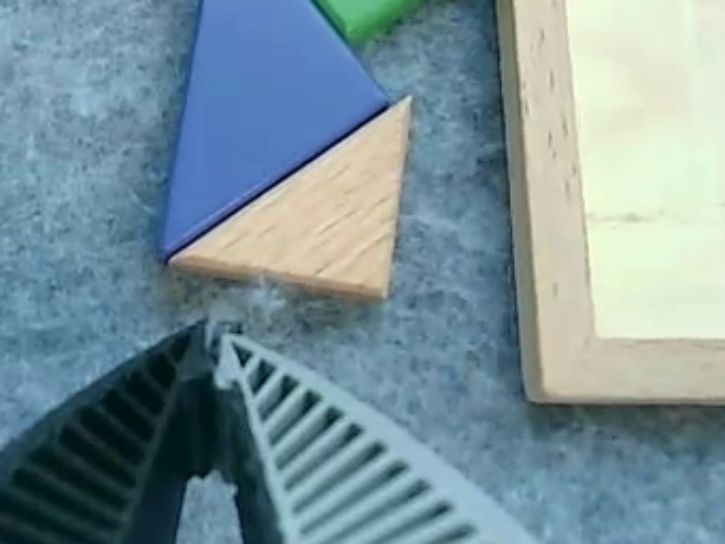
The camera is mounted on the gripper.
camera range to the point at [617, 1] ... 17.0 cm
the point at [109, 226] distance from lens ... 14.5 cm
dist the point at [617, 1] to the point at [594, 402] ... 6.8 cm
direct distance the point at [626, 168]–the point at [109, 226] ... 8.5 cm
